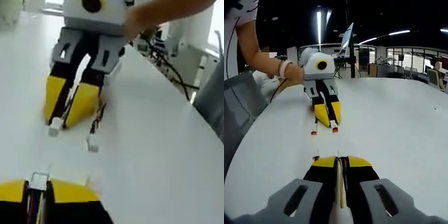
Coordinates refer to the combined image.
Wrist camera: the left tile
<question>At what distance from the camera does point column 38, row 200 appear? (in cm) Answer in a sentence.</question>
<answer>The z-distance from the camera to point column 38, row 200 is 10.9 centimeters.</answer>
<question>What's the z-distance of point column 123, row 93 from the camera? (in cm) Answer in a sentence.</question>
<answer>The distance between the lens and point column 123, row 93 is 31.2 centimeters.</answer>
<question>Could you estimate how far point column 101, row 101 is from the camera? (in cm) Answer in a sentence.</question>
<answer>In this image, the depth of point column 101, row 101 is roughly 26.7 centimeters.</answer>
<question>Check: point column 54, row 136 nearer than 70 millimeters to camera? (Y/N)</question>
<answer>N.</answer>
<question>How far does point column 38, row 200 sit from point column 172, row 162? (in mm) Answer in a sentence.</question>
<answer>A straight line from point column 172, row 162 to point column 38, row 200 would be 132 millimeters long.</answer>
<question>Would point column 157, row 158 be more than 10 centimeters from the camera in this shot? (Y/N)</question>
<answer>Y.</answer>
